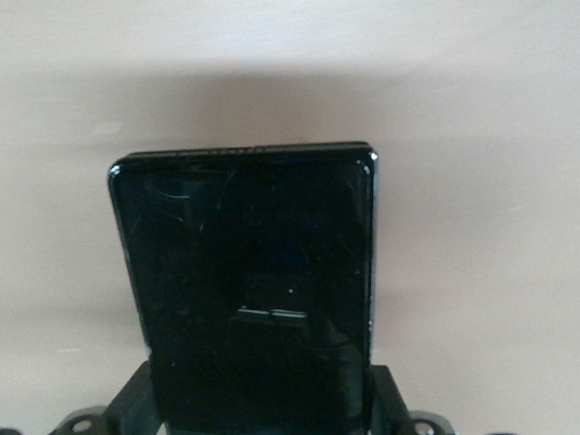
**Question:** Tell me if the surface at <508, 196> is farther away than the surface at <306, 367>. Yes or no?
**Answer:** yes

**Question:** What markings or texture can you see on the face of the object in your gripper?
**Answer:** It is shiny, with bright reflections and some faint curved streaks near the top.

**Question:** depth of the surface at <432, 289>
Answer in a sentence.
**Answer:** The surface at <432, 289> appears at a camera distance of 18.4 centimetres.

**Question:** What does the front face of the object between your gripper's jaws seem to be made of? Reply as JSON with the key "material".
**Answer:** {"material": "glass or glossy plastic"}

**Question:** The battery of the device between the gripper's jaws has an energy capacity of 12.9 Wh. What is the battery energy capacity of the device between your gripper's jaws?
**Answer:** Its battery energy capacity is 12.9 Wh.

**Question:** between the spot at <250, 302> and the surface at <486, 59> which is further from camera
Answer in a sentence.
**Answer:** In this photo, of the spot at <250, 302> and the surface at <486, 59>, the more distant one is the surface at <486, 59>.

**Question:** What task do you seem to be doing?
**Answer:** I seem to be holding or gripping a flat, dark, phone-like object above a pale surface.

